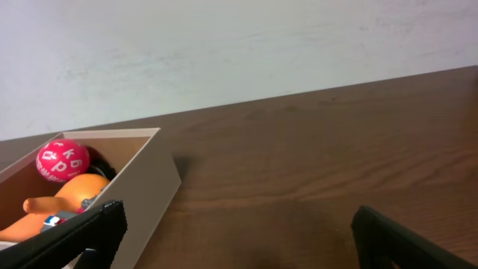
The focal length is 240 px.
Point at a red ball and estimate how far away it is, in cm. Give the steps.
Position in the image: (63, 155)
Edges: (62, 139), (62, 181)
Apparent span = 181 - 139 = 42 px
True span ~ 6.1 cm
Depth = focal length * true span / apparent span = 240 * 6.1 / 42 = 34.9 cm
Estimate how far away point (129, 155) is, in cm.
36.7
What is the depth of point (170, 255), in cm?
27.9
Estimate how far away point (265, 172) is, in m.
0.375
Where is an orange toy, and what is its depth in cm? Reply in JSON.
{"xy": [84, 187], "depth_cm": 32.3}
